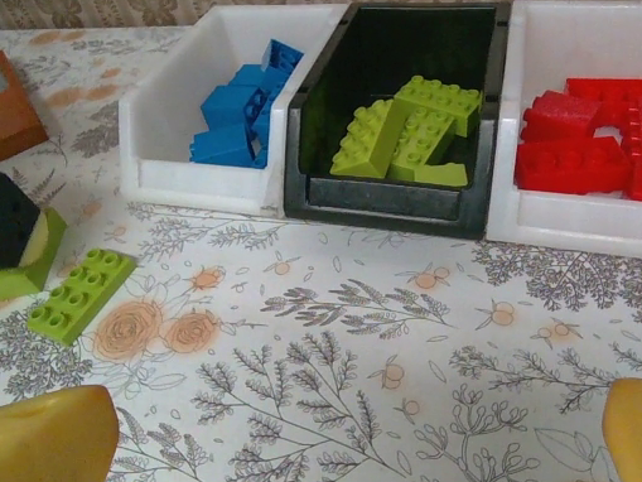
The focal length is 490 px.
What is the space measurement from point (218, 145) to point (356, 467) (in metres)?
0.230

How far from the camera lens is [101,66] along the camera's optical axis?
551 millimetres

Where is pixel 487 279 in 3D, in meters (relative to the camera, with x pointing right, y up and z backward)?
(0.096, -0.022, -0.280)

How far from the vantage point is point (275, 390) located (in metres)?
0.260

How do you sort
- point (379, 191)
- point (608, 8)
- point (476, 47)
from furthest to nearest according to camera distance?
point (476, 47)
point (608, 8)
point (379, 191)

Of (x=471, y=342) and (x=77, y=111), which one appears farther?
(x=77, y=111)

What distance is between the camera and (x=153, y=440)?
25.4cm

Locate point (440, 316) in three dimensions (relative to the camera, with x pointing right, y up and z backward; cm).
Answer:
(6.6, -4.1, -27.0)

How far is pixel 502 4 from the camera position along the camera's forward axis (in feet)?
1.088

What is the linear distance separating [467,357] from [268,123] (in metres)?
0.203

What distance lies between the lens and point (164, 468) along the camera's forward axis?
0.244m

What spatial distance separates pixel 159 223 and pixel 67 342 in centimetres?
10.0

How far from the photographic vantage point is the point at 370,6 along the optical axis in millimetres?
362

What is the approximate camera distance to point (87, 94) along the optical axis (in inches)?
20.18

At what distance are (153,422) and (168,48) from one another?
434mm

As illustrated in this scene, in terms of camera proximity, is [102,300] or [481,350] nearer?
[481,350]

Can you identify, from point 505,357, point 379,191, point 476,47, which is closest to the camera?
point 505,357

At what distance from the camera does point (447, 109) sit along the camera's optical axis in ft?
1.168

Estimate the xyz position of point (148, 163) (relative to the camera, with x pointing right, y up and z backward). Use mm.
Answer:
(-115, 52, -335)

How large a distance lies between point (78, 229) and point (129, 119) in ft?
0.322

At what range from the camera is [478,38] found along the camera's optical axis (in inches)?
13.76

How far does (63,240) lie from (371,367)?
0.248 meters

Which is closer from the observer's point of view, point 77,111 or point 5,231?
point 5,231
